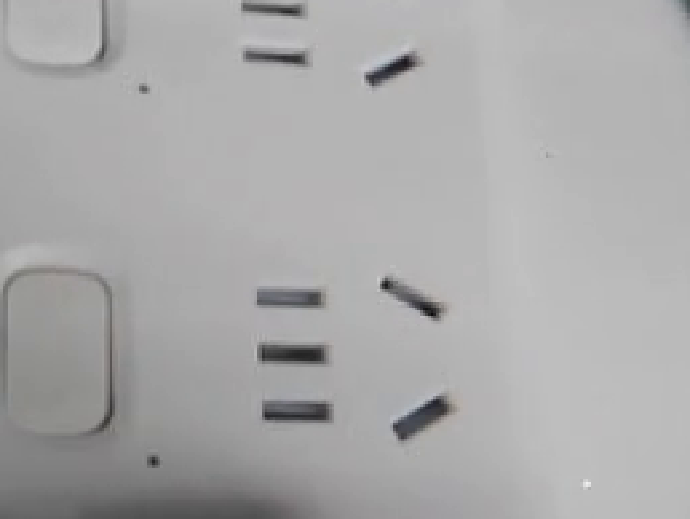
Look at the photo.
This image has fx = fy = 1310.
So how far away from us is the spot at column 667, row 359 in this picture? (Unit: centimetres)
Around 18.7 centimetres

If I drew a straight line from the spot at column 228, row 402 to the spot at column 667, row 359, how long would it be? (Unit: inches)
Around 3.0 inches

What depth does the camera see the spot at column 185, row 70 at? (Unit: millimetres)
Around 147 millimetres

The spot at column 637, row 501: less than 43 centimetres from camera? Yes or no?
Yes

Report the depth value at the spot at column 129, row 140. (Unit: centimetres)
Around 14.2 centimetres

